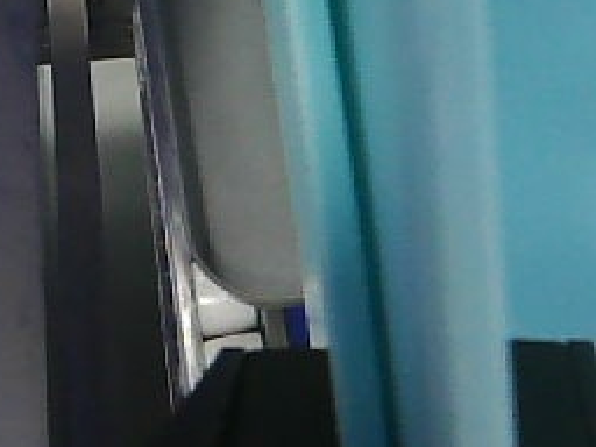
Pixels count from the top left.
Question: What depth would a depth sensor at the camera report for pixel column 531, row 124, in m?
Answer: 0.215

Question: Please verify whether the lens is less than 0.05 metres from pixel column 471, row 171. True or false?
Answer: False

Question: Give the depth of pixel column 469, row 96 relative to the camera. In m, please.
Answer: 0.086

